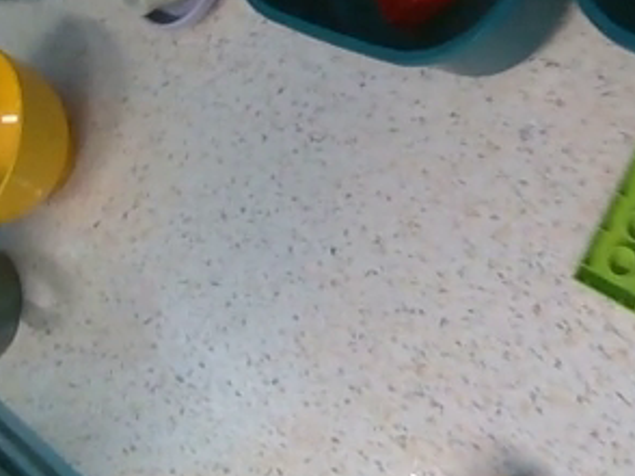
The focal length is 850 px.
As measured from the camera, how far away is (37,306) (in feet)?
1.88

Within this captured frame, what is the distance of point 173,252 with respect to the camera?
1.644 feet

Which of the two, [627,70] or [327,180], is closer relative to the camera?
[627,70]

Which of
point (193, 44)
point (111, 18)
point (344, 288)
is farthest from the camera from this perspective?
point (111, 18)

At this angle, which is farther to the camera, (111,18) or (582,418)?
(111,18)

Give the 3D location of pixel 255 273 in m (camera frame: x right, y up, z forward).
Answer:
(-0.031, -0.019, 0.461)

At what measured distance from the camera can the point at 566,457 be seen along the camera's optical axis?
0.34m

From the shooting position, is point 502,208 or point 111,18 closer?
point 502,208

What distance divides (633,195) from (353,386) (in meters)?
0.17

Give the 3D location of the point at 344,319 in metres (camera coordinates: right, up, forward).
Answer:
(0.014, -0.040, 0.422)

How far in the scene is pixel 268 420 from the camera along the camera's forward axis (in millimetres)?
444

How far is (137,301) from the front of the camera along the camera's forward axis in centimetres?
51.5

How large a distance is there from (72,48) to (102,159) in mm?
87

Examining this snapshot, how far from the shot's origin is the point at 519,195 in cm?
37.1

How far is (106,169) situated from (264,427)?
200mm

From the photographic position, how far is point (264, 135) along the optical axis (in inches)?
18.44

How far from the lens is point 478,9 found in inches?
15.31

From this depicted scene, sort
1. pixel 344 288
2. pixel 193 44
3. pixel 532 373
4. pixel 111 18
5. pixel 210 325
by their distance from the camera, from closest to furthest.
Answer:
1. pixel 532 373
2. pixel 344 288
3. pixel 210 325
4. pixel 193 44
5. pixel 111 18

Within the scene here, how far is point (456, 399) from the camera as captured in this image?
1.243 ft

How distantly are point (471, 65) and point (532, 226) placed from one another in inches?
2.96

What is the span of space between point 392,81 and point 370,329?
0.12m

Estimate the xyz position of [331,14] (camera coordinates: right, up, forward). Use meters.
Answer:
(0.008, 0.115, 0.437)

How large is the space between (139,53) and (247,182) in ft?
0.43
